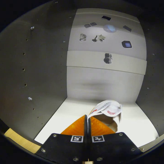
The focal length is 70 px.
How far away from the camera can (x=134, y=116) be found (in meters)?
0.195

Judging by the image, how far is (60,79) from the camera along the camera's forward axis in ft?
0.872

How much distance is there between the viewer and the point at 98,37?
0.812ft

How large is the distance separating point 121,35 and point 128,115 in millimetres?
372

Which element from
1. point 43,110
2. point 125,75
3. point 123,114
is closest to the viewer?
point 43,110

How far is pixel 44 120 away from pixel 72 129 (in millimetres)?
131

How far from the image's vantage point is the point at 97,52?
0.866 feet

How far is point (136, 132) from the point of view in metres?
0.116

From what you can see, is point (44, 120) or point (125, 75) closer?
point (44, 120)

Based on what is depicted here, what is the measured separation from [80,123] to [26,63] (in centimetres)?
15.4

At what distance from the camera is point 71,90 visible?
1.088 feet

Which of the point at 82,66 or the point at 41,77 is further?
the point at 82,66

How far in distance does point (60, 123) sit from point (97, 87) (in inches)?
8.39

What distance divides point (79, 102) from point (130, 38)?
0.395m

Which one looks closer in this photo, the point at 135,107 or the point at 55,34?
the point at 55,34

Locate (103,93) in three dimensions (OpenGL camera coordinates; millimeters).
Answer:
(90, -55, -306)

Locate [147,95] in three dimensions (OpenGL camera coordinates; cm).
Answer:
(25.4, -5.9, -20.1)

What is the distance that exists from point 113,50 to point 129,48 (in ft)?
0.252

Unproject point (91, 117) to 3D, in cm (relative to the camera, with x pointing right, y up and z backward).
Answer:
(1.7, -7.8, -12.9)

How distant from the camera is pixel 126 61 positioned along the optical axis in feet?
0.814

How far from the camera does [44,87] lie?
0.569 ft

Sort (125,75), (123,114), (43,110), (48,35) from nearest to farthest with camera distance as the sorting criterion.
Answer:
(48,35) < (43,110) < (123,114) < (125,75)

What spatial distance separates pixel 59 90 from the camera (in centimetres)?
26.4
